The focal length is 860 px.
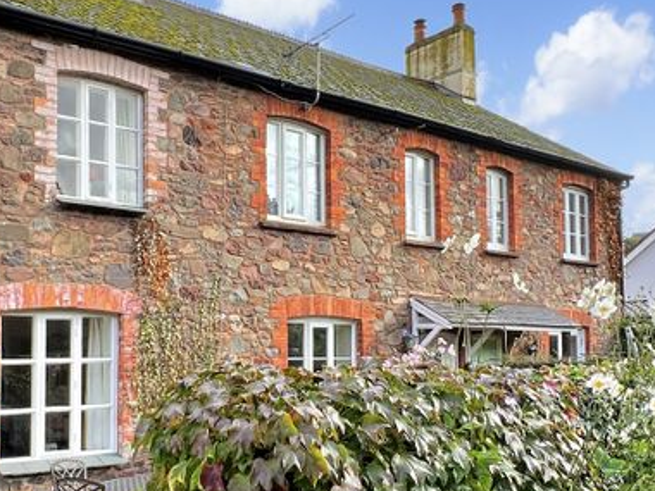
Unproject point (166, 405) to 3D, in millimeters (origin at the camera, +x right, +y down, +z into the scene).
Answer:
(-794, 784, 4281)

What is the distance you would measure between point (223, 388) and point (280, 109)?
8.28m

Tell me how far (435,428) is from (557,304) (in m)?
12.9

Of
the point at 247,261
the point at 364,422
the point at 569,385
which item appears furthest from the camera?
the point at 247,261

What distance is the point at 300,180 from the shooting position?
491 inches

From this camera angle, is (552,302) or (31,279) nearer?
(31,279)

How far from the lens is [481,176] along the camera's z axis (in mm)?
15261

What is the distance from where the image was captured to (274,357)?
1153 cm

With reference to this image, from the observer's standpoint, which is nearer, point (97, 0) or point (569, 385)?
point (569, 385)

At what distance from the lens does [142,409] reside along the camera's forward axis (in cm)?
998

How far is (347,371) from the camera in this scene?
4510mm

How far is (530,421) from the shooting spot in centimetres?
525

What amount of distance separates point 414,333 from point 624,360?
22.0 feet

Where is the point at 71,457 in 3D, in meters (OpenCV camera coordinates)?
(-2.78, 2.29, 9.45)

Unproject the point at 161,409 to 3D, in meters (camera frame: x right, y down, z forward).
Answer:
(-0.82, 0.80, 4.29)

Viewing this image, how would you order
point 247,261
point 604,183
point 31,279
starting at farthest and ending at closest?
point 604,183 > point 247,261 > point 31,279

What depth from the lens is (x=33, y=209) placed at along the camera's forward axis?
9.31 metres

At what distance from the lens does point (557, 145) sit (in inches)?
763

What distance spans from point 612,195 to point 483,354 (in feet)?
18.1

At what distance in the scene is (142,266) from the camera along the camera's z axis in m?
10.1

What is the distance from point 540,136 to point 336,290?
8.87m

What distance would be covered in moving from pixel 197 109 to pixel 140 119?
0.82 meters

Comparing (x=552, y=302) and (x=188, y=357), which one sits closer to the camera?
(x=188, y=357)
